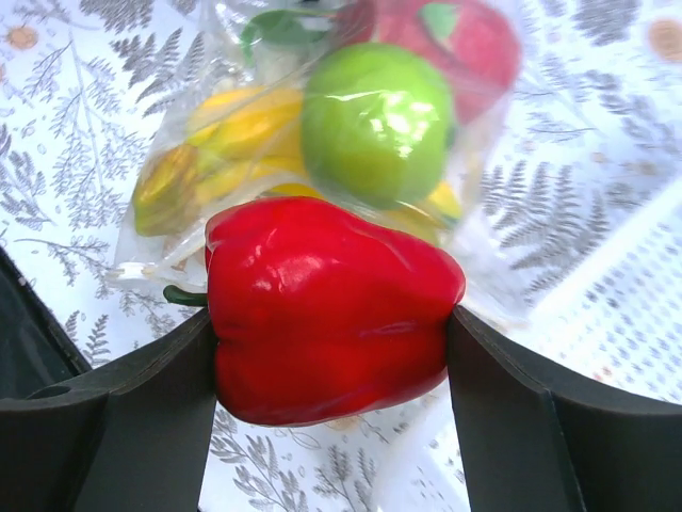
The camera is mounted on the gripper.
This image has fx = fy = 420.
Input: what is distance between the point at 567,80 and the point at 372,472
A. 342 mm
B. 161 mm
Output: A.
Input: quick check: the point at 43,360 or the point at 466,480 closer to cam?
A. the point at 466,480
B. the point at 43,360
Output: A.
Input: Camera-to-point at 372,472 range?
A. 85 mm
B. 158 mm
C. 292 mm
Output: C.
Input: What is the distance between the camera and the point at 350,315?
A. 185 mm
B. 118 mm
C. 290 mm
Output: B.
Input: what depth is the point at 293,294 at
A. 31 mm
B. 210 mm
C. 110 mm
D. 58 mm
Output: C.
